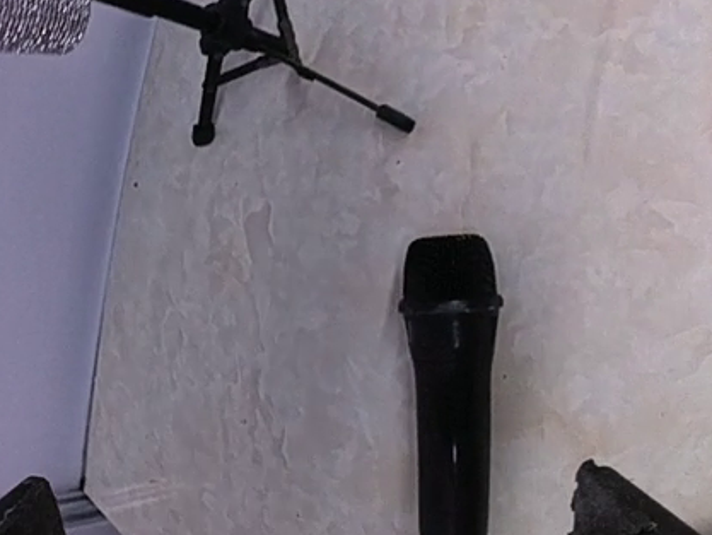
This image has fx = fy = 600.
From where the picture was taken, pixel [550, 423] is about 11.1in away.
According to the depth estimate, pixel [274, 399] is 15.6in from the camera.
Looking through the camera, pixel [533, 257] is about 11.4in away.
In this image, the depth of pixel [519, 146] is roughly 11.6in.
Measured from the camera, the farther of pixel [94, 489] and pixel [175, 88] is pixel [94, 489].
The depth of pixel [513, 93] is 11.7in.
